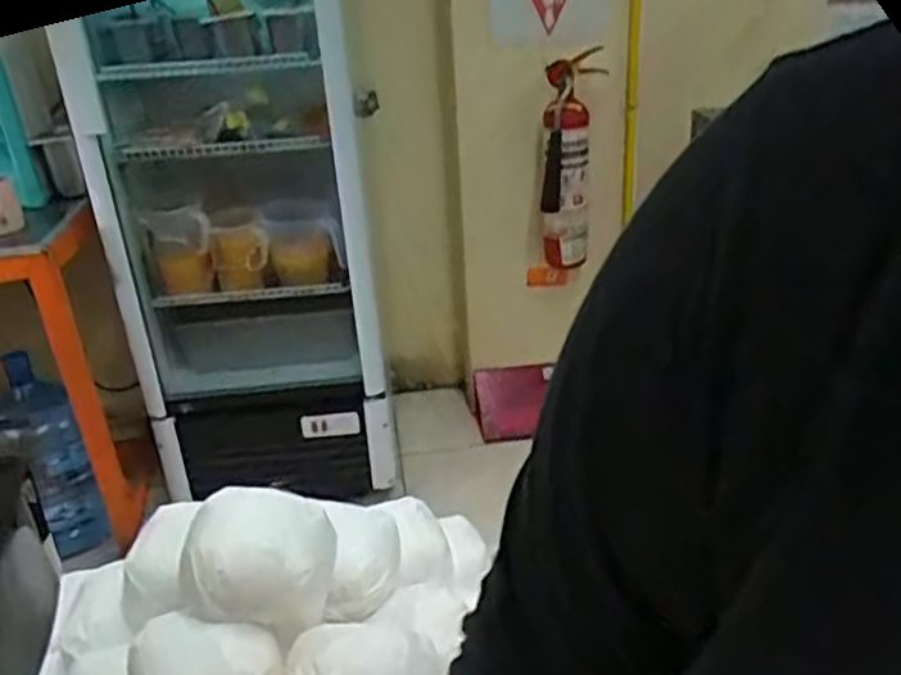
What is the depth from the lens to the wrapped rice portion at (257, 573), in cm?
49.3
